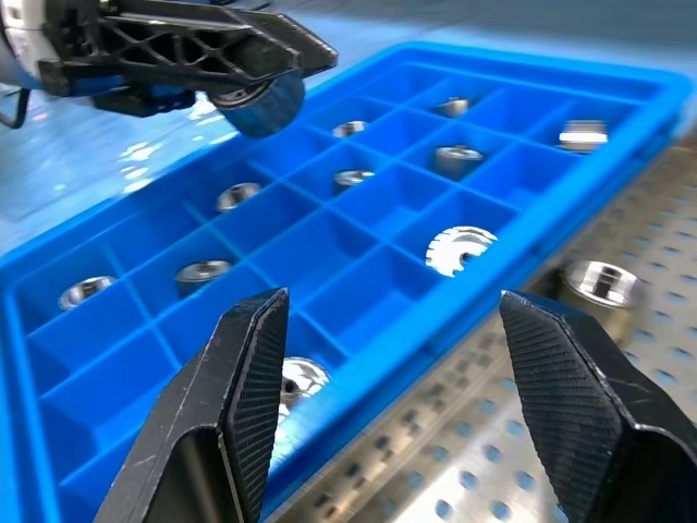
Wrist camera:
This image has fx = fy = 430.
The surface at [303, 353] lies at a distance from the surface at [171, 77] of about 122 millimetres.
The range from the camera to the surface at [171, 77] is 144 millimetres.
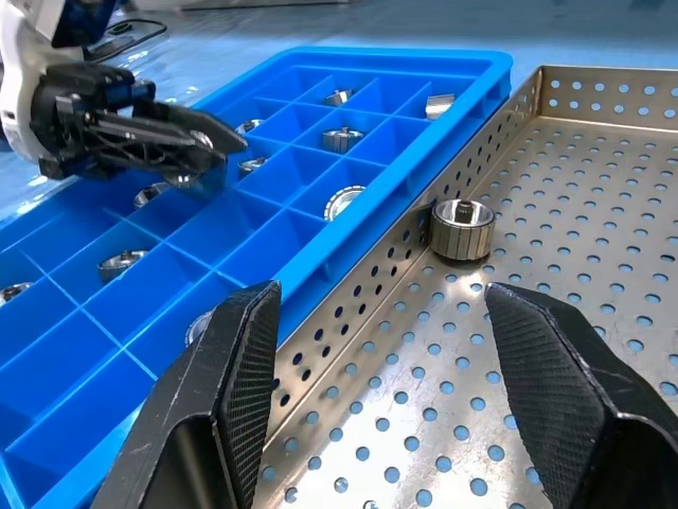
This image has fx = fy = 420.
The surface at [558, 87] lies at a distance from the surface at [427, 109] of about 103 millimetres.
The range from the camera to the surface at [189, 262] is 230 millimetres.
